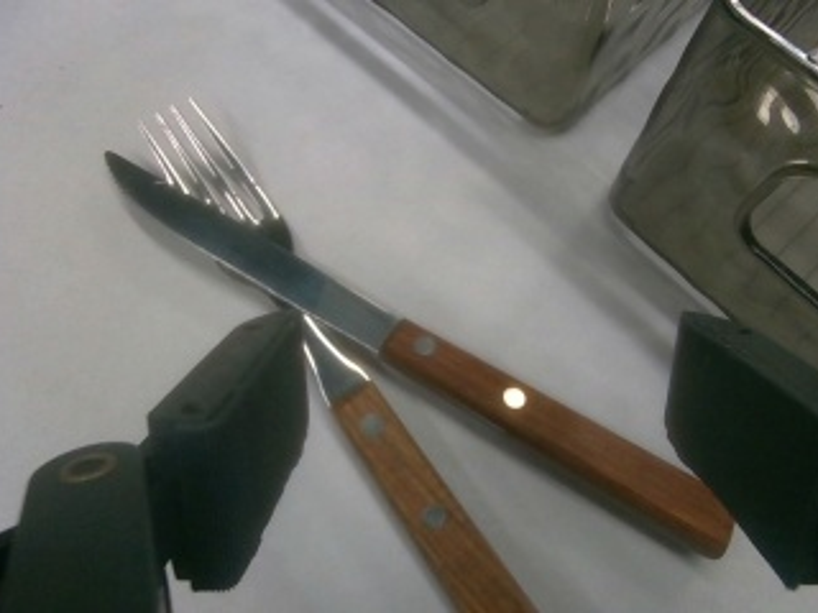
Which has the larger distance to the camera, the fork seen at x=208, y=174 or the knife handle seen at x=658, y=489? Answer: the fork
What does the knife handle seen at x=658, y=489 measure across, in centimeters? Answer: approx. 1.3 centimeters
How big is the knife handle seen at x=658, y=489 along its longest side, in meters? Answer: approx. 0.096 meters
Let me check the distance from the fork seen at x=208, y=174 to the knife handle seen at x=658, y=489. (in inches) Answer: approx. 6.4 inches
